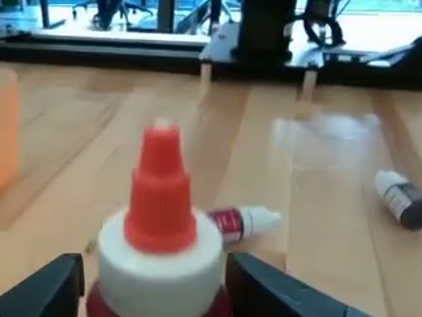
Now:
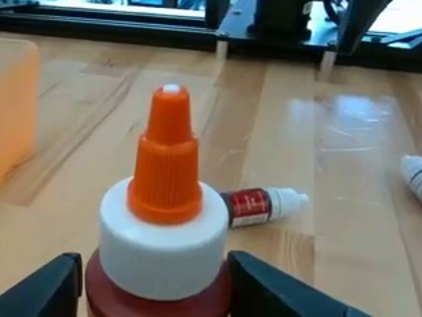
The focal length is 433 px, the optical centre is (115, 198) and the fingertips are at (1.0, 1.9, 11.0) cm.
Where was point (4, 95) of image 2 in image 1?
out of view
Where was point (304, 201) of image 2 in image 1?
[276, 219]
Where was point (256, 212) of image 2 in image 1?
[227, 231]
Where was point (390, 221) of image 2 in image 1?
[363, 237]
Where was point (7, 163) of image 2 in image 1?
out of view
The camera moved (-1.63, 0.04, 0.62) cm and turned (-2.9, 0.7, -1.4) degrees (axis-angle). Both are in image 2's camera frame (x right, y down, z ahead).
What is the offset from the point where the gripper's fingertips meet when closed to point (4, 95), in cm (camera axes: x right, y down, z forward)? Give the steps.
In image 1: out of view, so can't triangulate
Depth by eye ~ 24.9 cm
Right of the camera = (x - centre x) * depth / focal length = (4 - 115) * 24.9 / 433 = -6.4 cm
Down from the camera = (y - centre y) * depth / focal length = (95 - 198) * 24.9 / 433 = -5.9 cm
From the fingertips = (right, down, depth) - fingertips = (-6.4, -5.9, 24.9) - (1.0, 1.9, 11.0) = (-7.4, -7.8, 13.9) cm
Would closing now pinch that exact spot? no
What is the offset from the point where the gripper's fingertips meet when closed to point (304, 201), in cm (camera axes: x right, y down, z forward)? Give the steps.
In image 1: (276, 219)
Lens distortion: small
Without the rotation = (276, 219) rotated by (2.9, -0.7, 1.4) degrees = (269, 201)
Disparity in x = 269 - 304 = -35 px
Pixels from centre = 269 - 115 = 154 px
Depth = (focal length * move right - pixels from centre * move ahead) / disparity = (433 * (-1.63) - 154 * 0.62) / (-35) = (-705.79 - 95.48) / (-35) = -801.27 / (-35) = 22.9 cm
Right of the camera = (x - centre x) * depth / focal length = (304 - 115) * 22.9 / 433 = 10.0 cm
Down from the camera = (y - centre y) * depth / focal length = (201 - 198) * 22.9 / 433 = 0.2 cm
From the fingertips = (right, down, depth) - fingertips = (10.0, 0.2, 22.9) - (1.0, 1.9, 11.0) = (9.0, -1.7, 11.9) cm
Would closing now pinch that exact spot? no
